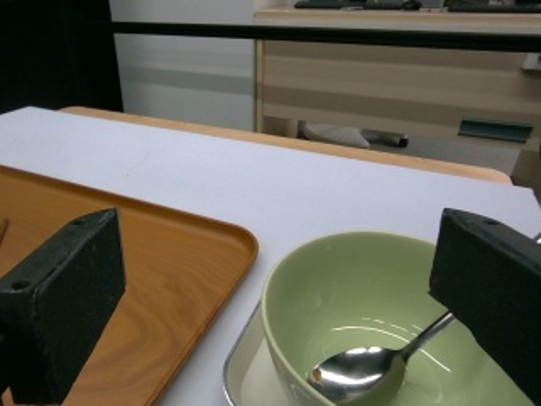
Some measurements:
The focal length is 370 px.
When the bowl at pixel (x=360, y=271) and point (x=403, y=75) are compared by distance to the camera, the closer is the bowl at pixel (x=360, y=271).
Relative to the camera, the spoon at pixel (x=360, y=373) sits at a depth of 18.3 cm.
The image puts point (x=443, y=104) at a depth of 131.8 cm.
